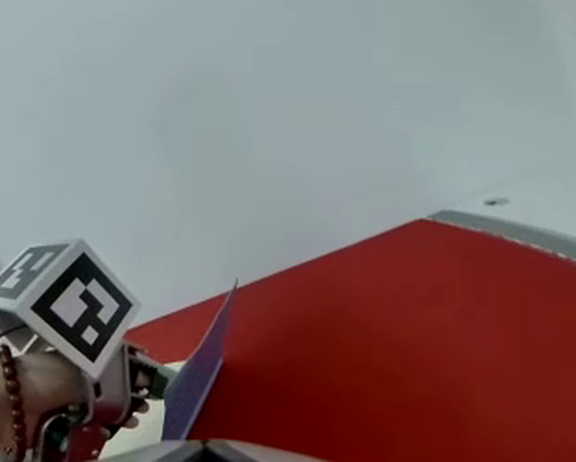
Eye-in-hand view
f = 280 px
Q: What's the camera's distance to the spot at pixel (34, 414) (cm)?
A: 11.1 cm.
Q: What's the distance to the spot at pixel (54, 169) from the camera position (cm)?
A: 59.4 cm.
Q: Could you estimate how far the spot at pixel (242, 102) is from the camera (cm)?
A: 67.2 cm.
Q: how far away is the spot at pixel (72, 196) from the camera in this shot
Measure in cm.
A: 61.1 cm.
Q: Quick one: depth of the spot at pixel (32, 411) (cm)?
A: 11.1 cm.
